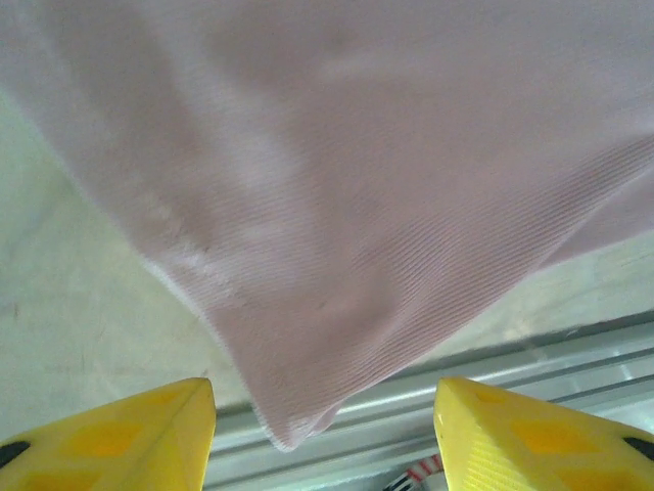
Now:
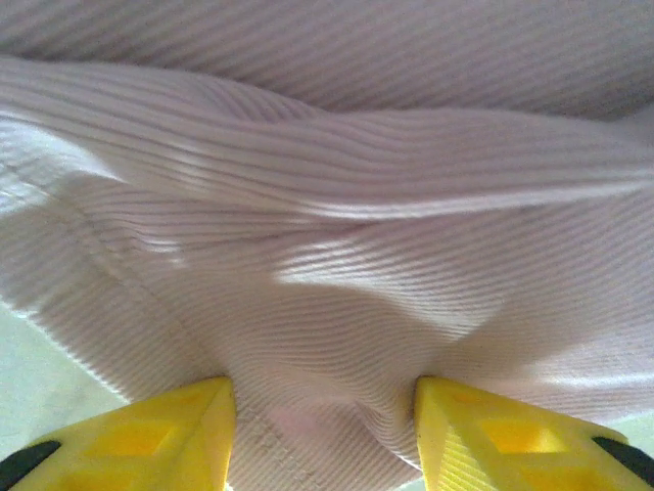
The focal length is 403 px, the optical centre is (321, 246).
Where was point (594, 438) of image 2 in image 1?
on the gripper
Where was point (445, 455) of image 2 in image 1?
on the gripper
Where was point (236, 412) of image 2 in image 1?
moved
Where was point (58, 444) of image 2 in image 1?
on the gripper
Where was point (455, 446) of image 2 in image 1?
on the gripper
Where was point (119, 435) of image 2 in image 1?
on the gripper
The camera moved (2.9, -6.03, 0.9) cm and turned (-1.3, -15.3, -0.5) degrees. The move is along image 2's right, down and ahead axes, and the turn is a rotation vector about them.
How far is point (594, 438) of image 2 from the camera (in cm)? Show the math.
In image 1: it moves with the camera, so can't triangulate
Estimated depth ≈ 6.3 cm
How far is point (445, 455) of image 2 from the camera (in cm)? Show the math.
In image 1: it moves with the camera, so can't triangulate
Estimated depth ≈ 7.2 cm
